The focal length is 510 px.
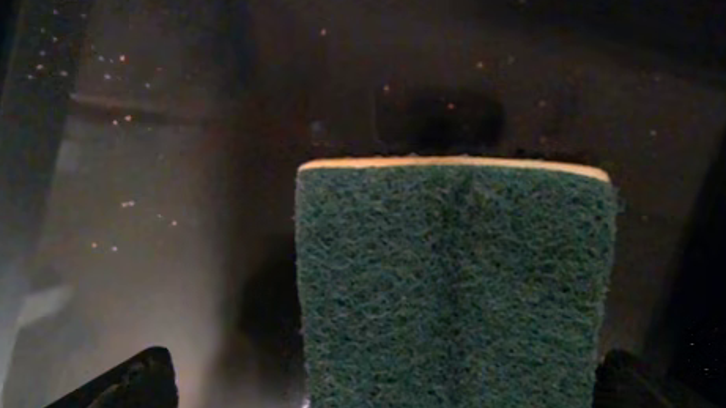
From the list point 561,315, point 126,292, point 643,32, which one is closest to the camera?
point 561,315

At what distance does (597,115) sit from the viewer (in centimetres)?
10.7

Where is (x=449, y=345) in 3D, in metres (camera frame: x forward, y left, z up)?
(0.083, -0.014, -0.023)

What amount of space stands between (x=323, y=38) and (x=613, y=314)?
3.49 inches

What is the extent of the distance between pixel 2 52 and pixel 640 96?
144 mm

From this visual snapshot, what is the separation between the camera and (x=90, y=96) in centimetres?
12.1

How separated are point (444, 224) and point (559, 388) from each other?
3.3 cm

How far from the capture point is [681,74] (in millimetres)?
104

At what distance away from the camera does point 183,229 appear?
0.122 metres

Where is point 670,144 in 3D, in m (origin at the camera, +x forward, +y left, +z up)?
(0.106, -0.066, 0.013)

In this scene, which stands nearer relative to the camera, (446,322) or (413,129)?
(446,322)

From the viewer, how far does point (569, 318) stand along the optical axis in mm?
79

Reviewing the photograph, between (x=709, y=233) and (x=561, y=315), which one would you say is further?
(x=709, y=233)

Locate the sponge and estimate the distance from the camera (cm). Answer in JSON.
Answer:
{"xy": [455, 325], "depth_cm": 8.2}

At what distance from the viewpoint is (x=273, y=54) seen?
11.5 cm

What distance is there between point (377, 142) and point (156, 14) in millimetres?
58

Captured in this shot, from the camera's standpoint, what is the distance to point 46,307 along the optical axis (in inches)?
5.05

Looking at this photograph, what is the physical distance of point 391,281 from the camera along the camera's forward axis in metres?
0.081
